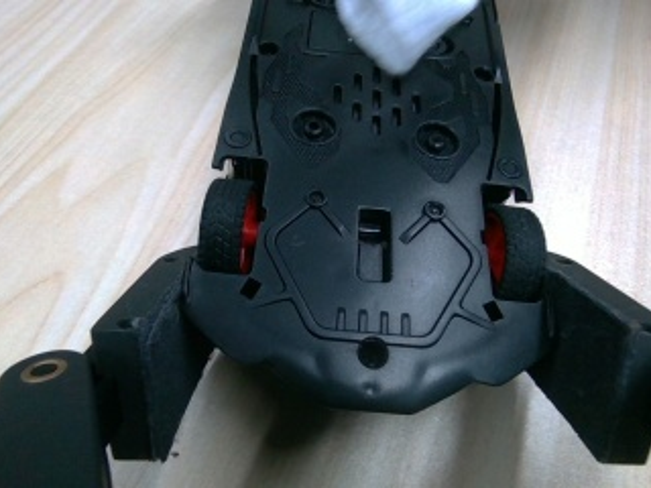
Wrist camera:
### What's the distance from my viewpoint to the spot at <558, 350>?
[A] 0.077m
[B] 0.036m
A

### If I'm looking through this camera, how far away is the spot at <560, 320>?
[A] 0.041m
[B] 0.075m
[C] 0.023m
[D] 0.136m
B

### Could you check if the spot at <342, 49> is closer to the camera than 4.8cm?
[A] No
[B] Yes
A

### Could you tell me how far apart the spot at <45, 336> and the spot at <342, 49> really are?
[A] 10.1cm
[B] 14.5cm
A

